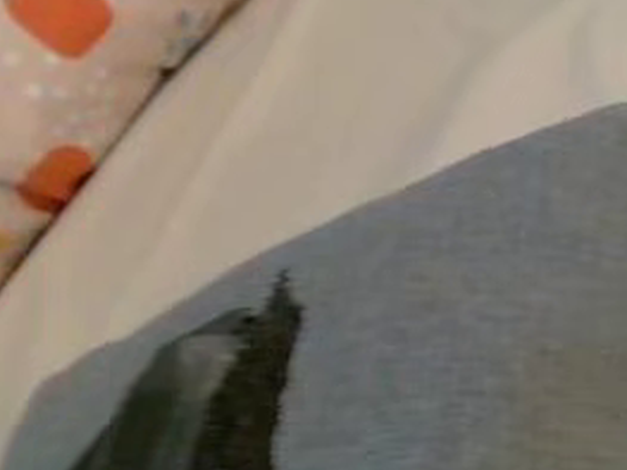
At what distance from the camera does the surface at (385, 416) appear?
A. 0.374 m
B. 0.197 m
B
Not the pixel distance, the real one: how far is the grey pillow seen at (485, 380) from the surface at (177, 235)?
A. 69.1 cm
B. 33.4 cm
B
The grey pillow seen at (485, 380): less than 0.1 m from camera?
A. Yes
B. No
B
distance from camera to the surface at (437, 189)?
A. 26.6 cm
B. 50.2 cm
A
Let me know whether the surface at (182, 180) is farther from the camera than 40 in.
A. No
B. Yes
A
